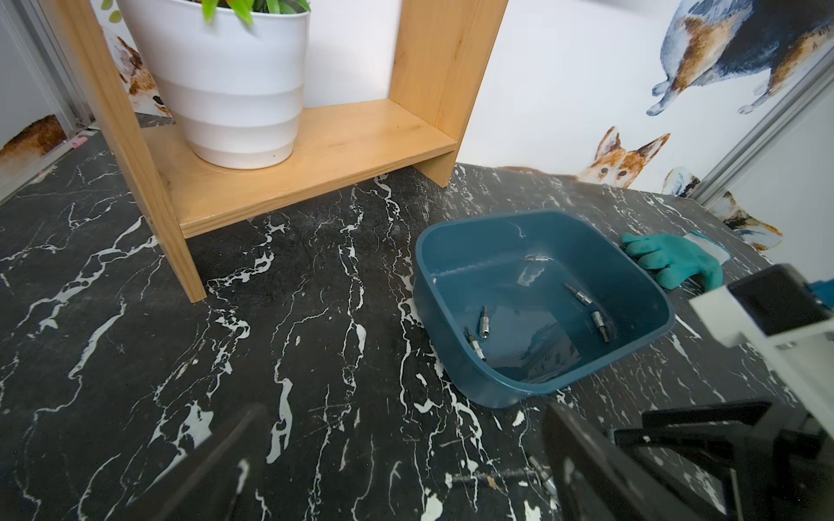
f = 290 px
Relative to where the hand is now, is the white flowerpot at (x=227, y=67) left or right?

left

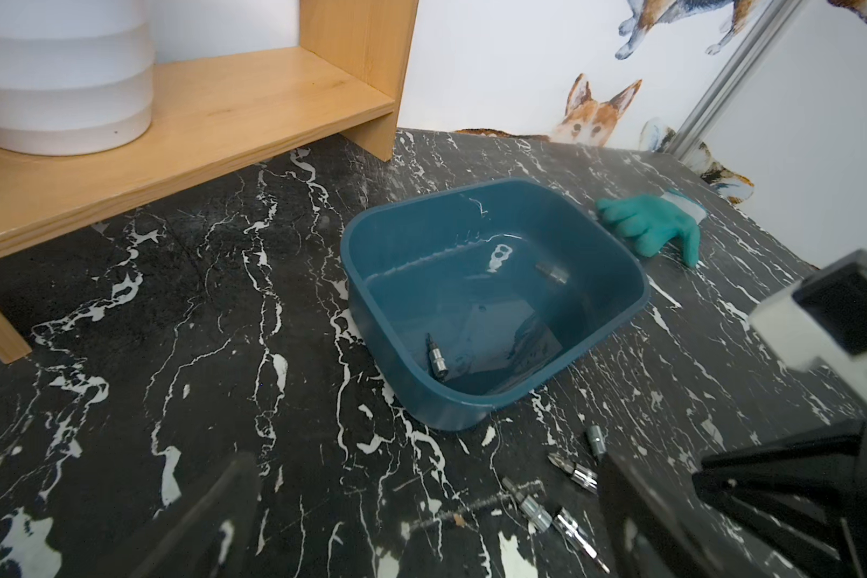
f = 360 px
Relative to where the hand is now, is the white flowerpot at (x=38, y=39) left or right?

left

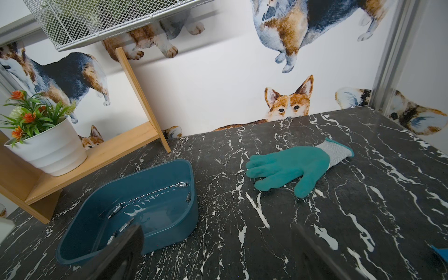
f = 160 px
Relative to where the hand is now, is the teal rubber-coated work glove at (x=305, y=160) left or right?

right

